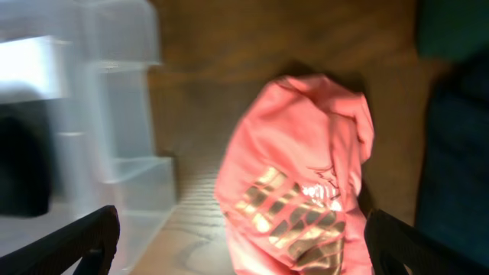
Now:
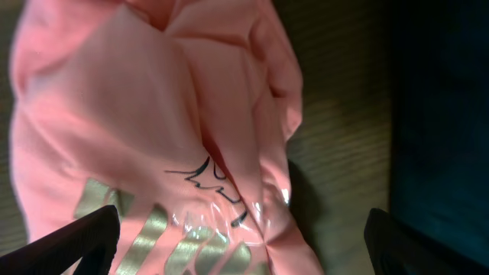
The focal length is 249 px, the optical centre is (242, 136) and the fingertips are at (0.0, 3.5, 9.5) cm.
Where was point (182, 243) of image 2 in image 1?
[302, 204]
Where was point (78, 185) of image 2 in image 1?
[265, 167]
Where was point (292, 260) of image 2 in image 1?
[356, 224]
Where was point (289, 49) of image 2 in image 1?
[371, 121]
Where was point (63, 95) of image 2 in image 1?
[276, 129]
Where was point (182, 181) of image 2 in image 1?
[314, 174]
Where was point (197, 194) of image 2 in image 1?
[318, 181]
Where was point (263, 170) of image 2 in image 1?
[349, 176]
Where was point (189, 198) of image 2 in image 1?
[314, 182]
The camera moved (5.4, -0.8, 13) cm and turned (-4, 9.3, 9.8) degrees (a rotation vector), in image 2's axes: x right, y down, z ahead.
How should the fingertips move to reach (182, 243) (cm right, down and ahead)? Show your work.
Match in image 1: (302, 204)
Lens distortion: small
Without the rotation = (302, 204) rotated by (4, -9.3, -9.8) degrees = (269, 177)
Parallax in x = 269 - 182 = 87 px
Pixels from centre = 269 - 242 = 27 px
Depth = (focal length × move right - pixels from centre × move ahead) / parallax = (249 × 5.4 - 27 × 13) / 87 = (1344.6 - 351) / 87 = 993.6 / 87 = 11.4 cm
Right of the camera = (x - centre x) × depth / focal length = (182 - 242) × 11.4 / 249 = -2.7 cm
Down from the camera = (y - centre y) × depth / focal length = (243 - 136) × 11.4 / 249 = 4.9 cm
Offset = (right, down, depth) - fingertips = (-2.7, 4.9, 11.4) - (0.0, 3.5, 9.5) = (-2.7, 1.4, 1.9) cm
Between the fingers? no
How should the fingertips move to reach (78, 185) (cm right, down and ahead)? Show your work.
Match in image 1: (265, 167)
Lens distortion: small
Without the rotation = (265, 167) rotated by (4, -9.3, -9.8) degrees = (228, 149)
Parallax in x = 228 - 78 = 150 px
Pixels from centre = 228 - 242 = -14 px
Depth = (focal length × move right - pixels from centre × move ahead) / parallax = (249 × 5.4 - (-14) × 13) / 150 = (1344.6 - (-182)) / 150 = 1526.6 / 150 = 10.2 cm
Right of the camera = (x - centre x) × depth / focal length = (78 - 242) × 10.2 / 249 = -6.7 cm
Down from the camera = (y - centre y) × depth / focal length = (185 - 136) × 10.2 / 249 = 2.0 cm
Offset = (right, down, depth) - fingertips = (-6.7, 2.0, 10.2) - (0.0, 3.5, 9.5) = (-6.7, -1.5, 0.7) cm
Between the fingers? no
